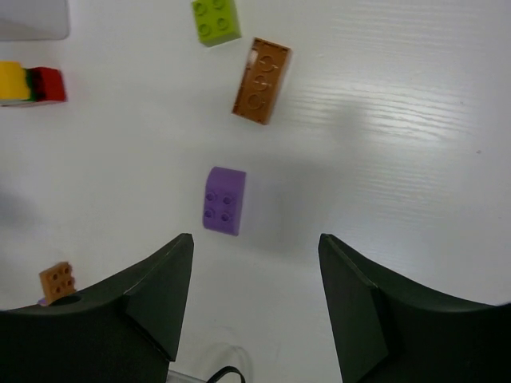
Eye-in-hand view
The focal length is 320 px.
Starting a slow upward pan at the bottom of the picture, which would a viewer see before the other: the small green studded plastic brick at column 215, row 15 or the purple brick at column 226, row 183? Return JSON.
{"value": "the purple brick"}
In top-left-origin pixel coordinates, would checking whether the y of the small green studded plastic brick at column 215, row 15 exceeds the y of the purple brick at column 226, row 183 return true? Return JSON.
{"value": "no"}
